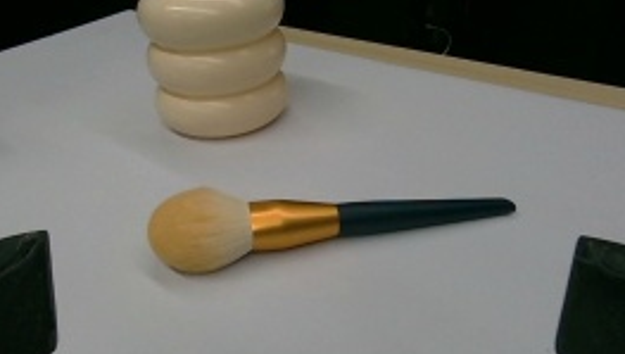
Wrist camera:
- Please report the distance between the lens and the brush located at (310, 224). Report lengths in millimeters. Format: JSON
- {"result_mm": 266}
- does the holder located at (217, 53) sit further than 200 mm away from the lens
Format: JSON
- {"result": true}
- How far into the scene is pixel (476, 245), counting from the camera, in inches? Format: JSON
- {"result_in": 11}
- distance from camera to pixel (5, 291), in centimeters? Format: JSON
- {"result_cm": 7}
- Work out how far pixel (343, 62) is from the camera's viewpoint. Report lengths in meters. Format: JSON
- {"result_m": 0.50}
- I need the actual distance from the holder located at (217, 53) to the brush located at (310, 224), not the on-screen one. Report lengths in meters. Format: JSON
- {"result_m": 0.14}
